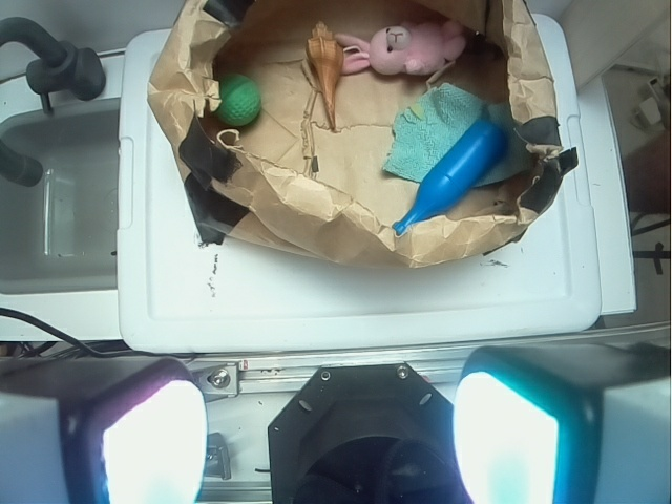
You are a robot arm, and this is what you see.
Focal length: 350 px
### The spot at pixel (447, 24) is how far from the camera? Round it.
Around 0.26 m

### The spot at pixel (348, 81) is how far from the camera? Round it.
Around 0.29 m

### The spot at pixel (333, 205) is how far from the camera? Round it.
Around 0.18 m

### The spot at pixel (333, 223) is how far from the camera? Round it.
Around 0.18 m

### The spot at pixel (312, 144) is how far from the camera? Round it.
Around 0.29 m

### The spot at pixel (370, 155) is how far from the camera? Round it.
Around 0.29 m

